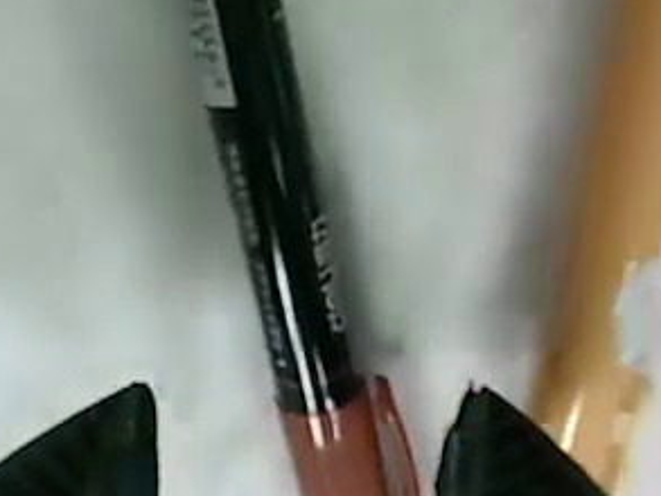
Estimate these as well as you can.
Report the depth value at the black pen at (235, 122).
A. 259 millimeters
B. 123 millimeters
B.
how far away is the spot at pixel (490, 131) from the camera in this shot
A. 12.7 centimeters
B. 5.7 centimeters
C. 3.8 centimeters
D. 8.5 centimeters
A.
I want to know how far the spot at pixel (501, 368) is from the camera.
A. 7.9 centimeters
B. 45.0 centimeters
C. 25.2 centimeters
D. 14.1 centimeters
D.
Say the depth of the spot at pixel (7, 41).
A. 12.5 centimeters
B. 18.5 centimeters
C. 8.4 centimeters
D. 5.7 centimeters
A.
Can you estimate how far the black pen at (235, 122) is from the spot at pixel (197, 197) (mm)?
14 millimeters.
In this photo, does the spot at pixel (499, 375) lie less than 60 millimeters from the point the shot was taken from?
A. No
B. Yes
A.
